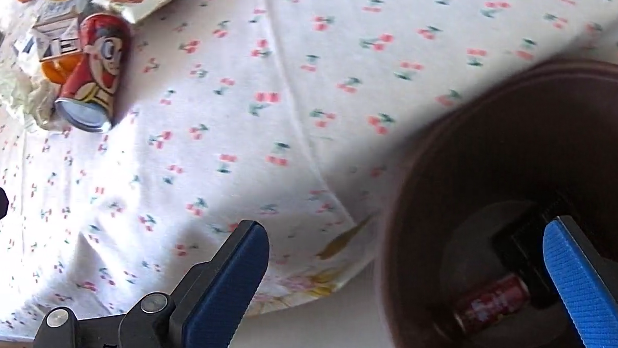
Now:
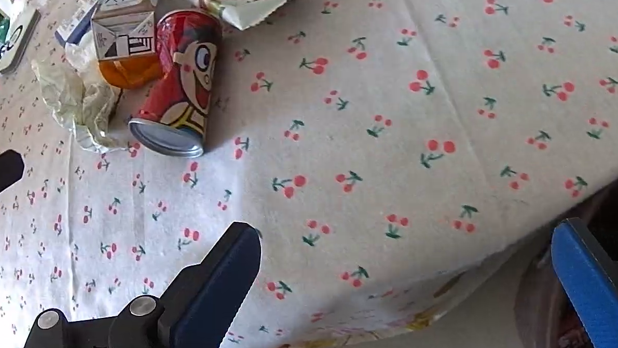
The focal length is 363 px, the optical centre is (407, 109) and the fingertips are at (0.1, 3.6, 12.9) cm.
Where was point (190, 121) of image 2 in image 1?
[96, 97]
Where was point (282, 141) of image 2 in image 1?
[159, 107]
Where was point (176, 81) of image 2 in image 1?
[86, 67]
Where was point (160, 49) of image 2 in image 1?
[81, 46]
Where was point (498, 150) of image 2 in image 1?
[312, 96]
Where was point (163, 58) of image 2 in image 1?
[82, 53]
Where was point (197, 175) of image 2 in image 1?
[107, 145]
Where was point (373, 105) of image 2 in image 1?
[224, 71]
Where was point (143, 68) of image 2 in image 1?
[74, 65]
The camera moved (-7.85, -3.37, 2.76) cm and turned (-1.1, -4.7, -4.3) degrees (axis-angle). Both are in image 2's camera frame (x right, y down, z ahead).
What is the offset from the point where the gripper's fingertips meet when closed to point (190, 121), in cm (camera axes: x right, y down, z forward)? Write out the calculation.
In image 1: (96, 97)
Lens distortion: too large to triangulate
Estimated depth ≈ 17.7 cm
Right of the camera ≈ -12.2 cm
Down from the camera ≈ 0.6 cm
Offset = (right, down, depth) - fingertips = (-12.2, 0.6, 17.7) - (0.1, 3.6, 12.9) = (-12.3, -3.0, 4.8) cm
Would the fingertips close on that exact spot? no
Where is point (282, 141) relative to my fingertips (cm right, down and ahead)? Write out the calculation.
In image 1: (159, 107)
Lens distortion: too large to triangulate
Estimated depth ≈ 18.2 cm
Right of the camera ≈ -6.5 cm
Down from the camera ≈ 1.7 cm
Offset = (right, down, depth) - fingertips = (-6.5, 1.7, 18.2) - (0.1, 3.6, 12.9) = (-6.6, -1.9, 5.3) cm
Would the fingertips close on that exact spot? no
